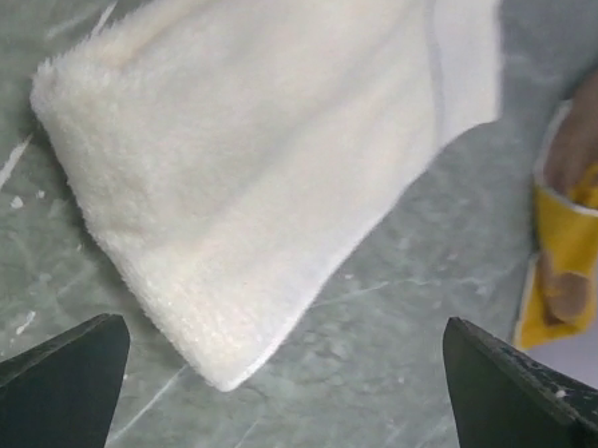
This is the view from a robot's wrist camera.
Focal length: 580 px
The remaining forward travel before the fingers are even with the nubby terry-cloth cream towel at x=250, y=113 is 13 centimetres.
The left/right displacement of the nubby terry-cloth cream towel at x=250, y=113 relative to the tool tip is 2 centimetres left.
